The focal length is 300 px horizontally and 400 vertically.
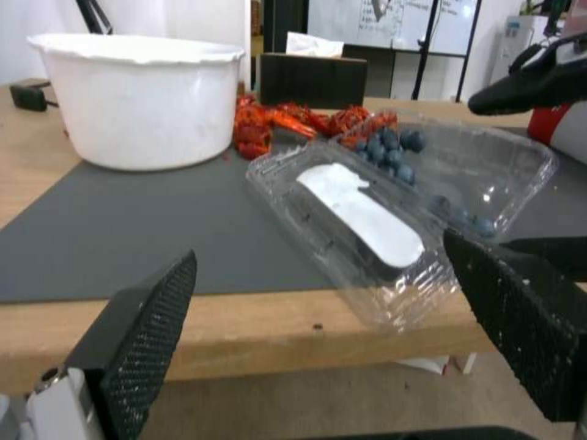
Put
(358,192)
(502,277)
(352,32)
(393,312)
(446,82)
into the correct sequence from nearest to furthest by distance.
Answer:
(502,277), (393,312), (358,192), (352,32), (446,82)

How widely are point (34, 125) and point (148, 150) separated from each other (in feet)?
0.835

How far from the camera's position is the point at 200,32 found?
67.2cm

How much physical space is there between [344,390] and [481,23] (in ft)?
9.237

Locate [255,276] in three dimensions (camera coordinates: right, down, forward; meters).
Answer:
(-0.026, 0.028, 0.206)

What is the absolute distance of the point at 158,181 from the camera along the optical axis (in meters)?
0.308

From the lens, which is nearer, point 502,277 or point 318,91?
point 502,277

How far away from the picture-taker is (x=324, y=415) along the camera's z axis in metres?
0.982

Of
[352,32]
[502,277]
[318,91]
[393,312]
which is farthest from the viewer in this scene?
[352,32]

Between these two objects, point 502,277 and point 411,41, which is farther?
point 411,41

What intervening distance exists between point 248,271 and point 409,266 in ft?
0.363

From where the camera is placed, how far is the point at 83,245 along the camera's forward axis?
0.217 m

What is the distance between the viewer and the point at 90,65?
26.4 centimetres

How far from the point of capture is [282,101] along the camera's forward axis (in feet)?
2.036

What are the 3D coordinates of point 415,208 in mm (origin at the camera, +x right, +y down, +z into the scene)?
(102, -9, 247)

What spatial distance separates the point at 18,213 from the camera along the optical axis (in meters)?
0.245

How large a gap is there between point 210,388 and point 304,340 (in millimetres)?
974

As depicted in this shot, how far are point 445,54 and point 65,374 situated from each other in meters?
3.072

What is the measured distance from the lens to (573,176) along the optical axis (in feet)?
1.348

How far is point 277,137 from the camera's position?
1.463 ft

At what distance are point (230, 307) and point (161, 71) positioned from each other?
193 millimetres

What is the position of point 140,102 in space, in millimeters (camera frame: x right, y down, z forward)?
(-147, -86, 284)

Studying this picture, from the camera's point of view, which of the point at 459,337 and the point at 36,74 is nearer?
the point at 459,337
